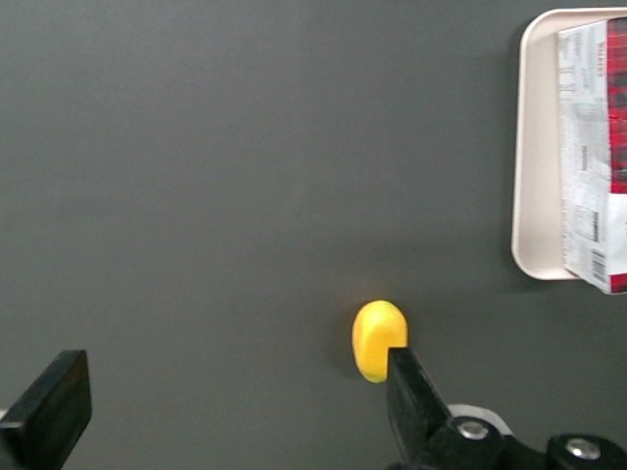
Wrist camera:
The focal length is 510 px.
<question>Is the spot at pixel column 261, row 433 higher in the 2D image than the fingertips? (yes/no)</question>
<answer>No.</answer>
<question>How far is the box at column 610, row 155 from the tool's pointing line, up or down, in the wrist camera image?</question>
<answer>3.4cm up relative to the gripper axis.</answer>
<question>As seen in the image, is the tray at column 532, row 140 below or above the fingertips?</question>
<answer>In the image, the tray at column 532, row 140 is above the fingertips.</answer>
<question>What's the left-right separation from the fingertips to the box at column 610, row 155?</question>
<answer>Around 29.8cm right.</answer>
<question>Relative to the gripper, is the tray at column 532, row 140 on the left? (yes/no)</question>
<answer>no</answer>
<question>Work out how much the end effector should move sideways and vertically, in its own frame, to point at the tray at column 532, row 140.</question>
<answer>You'd move 27.2cm right and 4.0cm up.</answer>
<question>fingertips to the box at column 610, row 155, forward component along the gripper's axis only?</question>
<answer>Close to 27.1cm.</answer>
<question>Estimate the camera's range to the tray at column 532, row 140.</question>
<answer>It's roughly 50.4cm from the lens.</answer>
